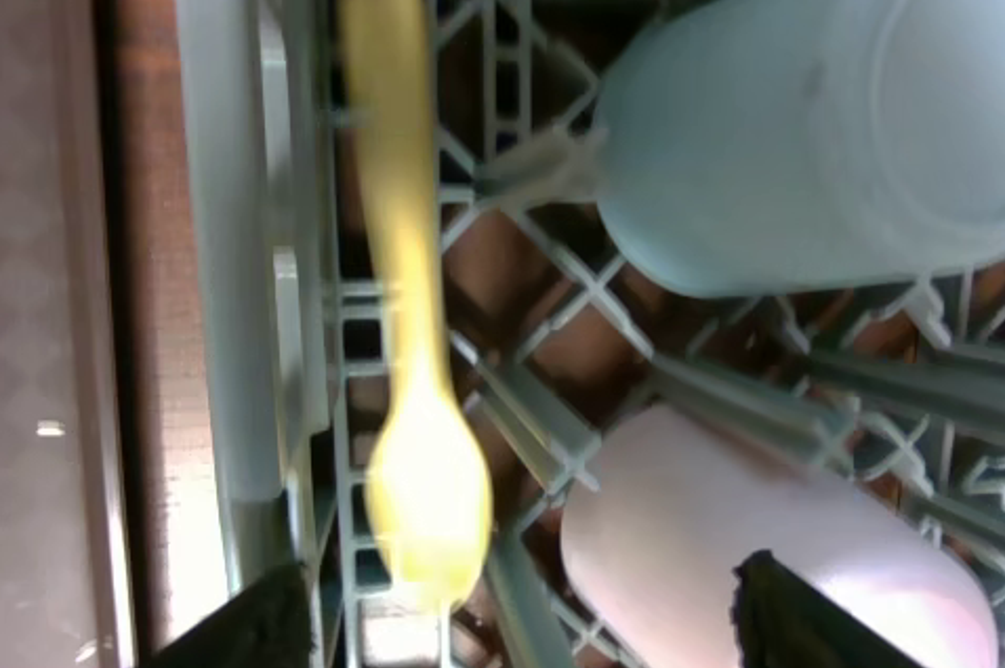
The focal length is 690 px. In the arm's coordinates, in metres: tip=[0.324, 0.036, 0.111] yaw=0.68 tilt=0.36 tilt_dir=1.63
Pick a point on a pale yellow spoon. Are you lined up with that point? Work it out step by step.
Pale yellow spoon: pixel (429, 517)
Going straight down, the gripper lands at: (442, 457)
Error right in the picture ≈ -0.003 m
Error up in the picture ≈ -0.015 m
Picture right, in the arm's axes = (cos(yaw), sin(yaw)) = (cos(0.68), sin(0.68)) = (0.778, 0.629)
Picture up, in the arm's axes = (-sin(yaw), cos(yaw)) = (-0.629, 0.778)
Move = error right × picture right + error up × picture up = -0.003 × (0.778, 0.629) + (-0.015) × (-0.629, 0.778) = (0.007, -0.014) m
Target = tip + move = (0.324, 0.036) + (0.007, -0.014) = (0.331, 0.022) m
Distance to move = √(0.007² + (-0.014)²) = 0.016 m
Lined up (within 0.02 m)? 0.016 < 0.02, so yes
